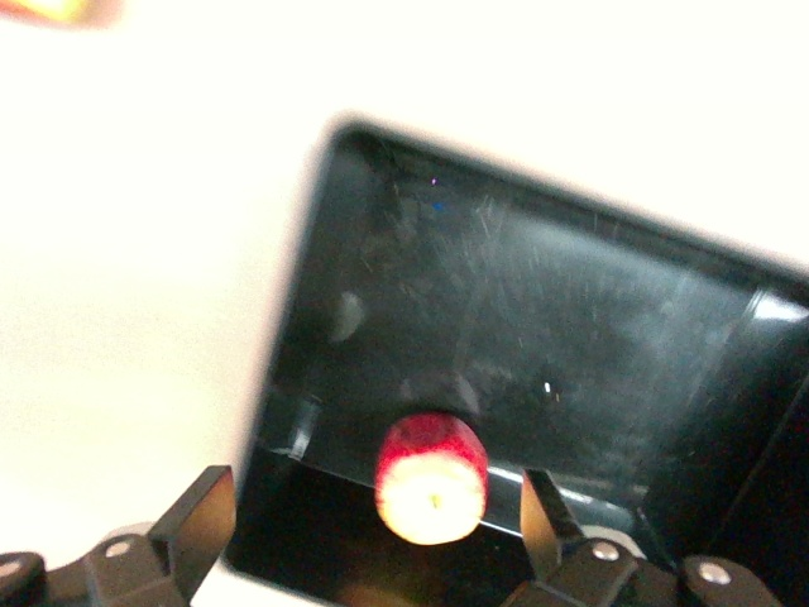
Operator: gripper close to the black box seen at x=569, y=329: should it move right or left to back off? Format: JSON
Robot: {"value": "left"}
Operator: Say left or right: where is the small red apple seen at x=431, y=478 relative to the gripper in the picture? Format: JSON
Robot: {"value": "right"}
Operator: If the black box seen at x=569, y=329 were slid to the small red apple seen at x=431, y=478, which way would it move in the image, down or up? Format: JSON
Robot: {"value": "down"}
